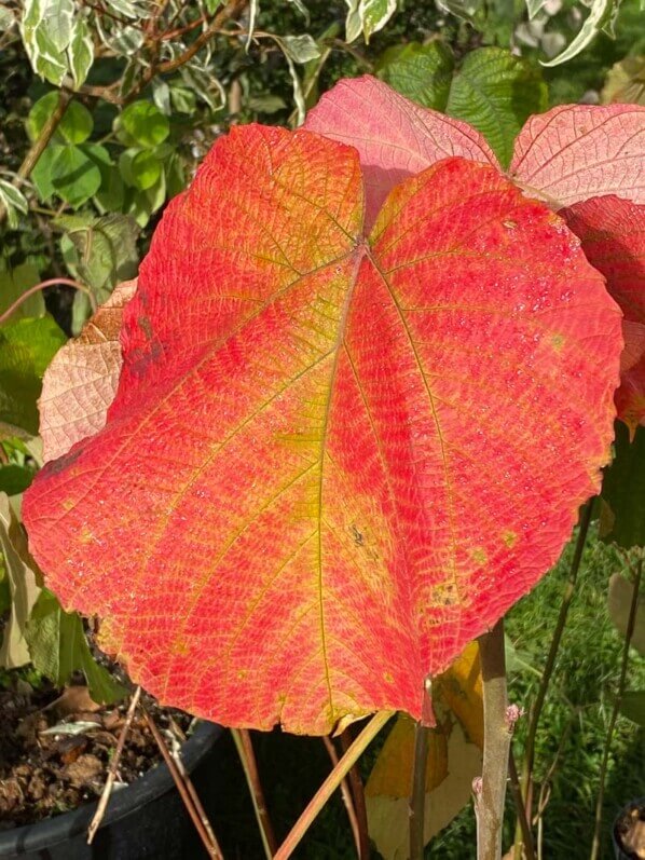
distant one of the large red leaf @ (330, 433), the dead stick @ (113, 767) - the dead stick
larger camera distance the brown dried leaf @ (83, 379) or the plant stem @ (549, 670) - the plant stem
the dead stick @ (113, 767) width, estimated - 4 mm
